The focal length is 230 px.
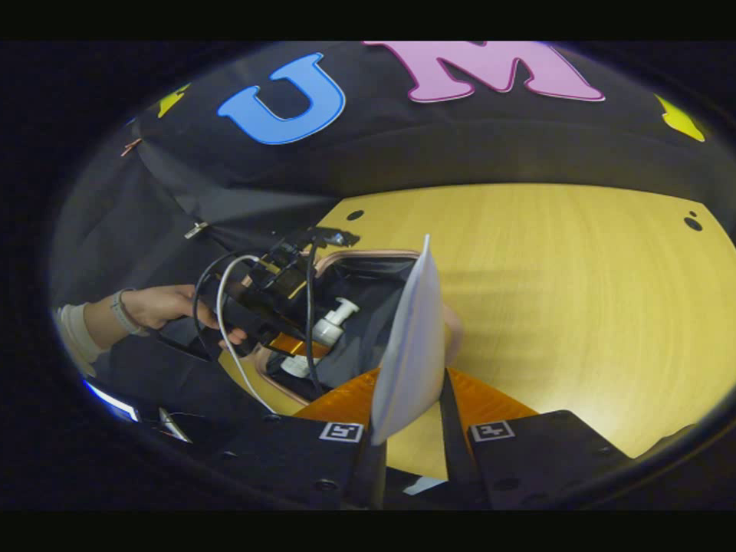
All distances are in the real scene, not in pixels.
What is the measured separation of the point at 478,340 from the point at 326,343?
225 millimetres

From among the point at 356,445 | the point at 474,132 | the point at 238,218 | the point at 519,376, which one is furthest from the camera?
the point at 238,218

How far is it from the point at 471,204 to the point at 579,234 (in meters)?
0.252

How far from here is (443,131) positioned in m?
0.361

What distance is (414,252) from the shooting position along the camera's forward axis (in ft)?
1.113

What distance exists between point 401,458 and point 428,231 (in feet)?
1.492

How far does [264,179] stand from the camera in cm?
59.8

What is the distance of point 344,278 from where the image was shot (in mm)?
445

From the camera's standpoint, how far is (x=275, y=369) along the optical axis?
331 mm

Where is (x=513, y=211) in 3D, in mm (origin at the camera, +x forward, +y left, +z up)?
(384, -284, 156)

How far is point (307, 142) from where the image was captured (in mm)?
486

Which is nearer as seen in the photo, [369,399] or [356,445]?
[356,445]

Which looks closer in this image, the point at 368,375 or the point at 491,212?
the point at 368,375

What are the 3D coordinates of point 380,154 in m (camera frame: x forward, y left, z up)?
(0.485, -0.015, 0.336)

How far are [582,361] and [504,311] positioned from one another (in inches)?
5.63

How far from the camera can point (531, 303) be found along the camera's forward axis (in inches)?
10.15

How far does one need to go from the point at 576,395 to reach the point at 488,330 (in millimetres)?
167

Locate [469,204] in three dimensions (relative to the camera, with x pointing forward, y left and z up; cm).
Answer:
(45.6, -21.6, 18.6)

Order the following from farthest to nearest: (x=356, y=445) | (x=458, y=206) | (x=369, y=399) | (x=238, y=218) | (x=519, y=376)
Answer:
(x=238, y=218)
(x=458, y=206)
(x=519, y=376)
(x=369, y=399)
(x=356, y=445)

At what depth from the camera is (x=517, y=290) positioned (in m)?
0.283

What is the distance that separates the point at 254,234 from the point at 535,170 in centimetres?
82.9

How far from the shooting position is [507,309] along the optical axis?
0.273 meters

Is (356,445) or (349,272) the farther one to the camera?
(349,272)
